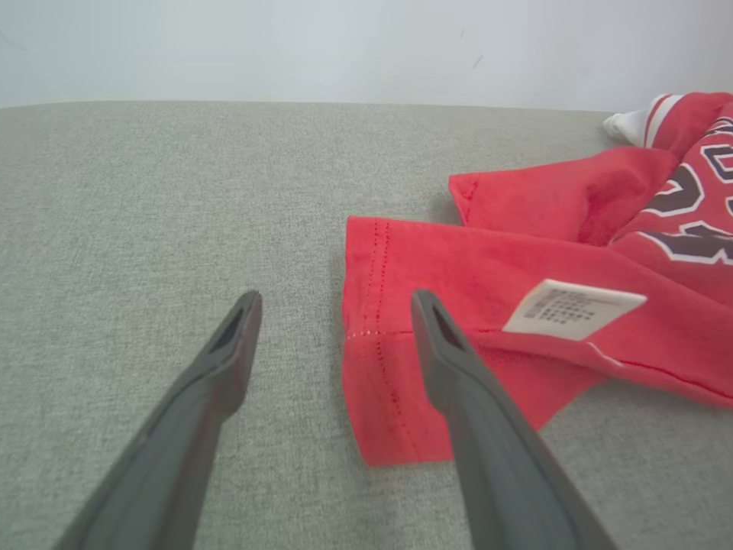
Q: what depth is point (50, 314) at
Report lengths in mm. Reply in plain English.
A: Point (50, 314) is at a depth of 147 mm.
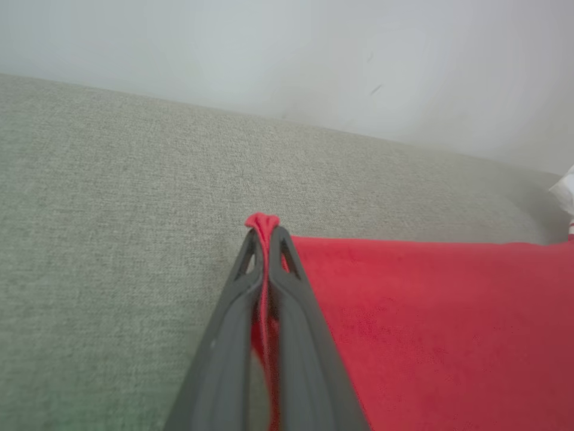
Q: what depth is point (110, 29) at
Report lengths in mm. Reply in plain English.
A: Point (110, 29) is at a depth of 306 mm.
